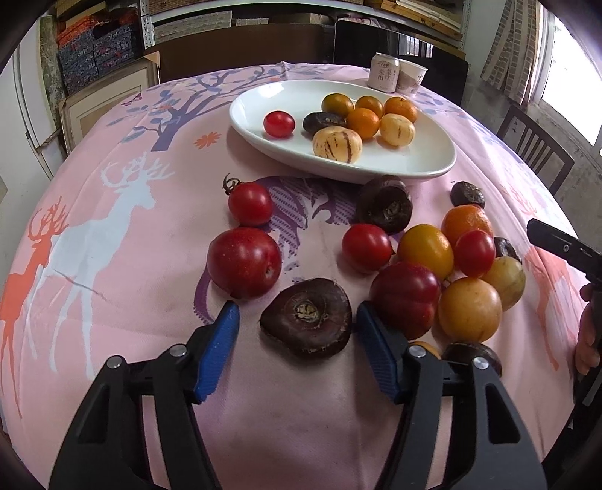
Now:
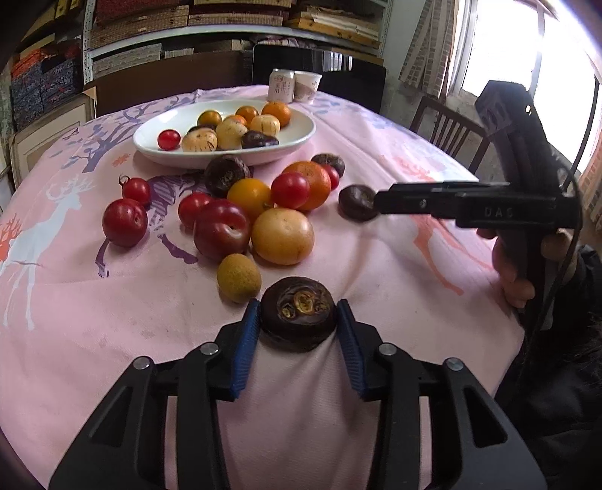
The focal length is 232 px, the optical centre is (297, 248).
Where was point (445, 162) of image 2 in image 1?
[545, 197]
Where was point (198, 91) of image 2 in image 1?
[285, 64]
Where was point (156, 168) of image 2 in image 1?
[269, 164]
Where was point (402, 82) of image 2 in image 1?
[483, 80]
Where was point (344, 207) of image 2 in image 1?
hidden
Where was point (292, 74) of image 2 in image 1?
[397, 61]
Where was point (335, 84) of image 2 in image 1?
hidden
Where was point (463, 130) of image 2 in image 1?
[547, 150]
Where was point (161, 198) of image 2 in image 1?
[284, 214]
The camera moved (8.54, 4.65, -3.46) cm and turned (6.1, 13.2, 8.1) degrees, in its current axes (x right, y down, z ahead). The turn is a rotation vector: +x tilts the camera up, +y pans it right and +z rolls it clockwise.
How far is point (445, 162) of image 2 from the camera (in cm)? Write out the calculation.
Match in image 1: (545, 197)
Lens distortion: too large to triangulate
Depth by eye ~ 36.9 cm
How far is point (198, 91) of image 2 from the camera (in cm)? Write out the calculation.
Match in image 1: (285, 64)
Lens distortion: too large to triangulate
Depth by eye ~ 53.1 cm
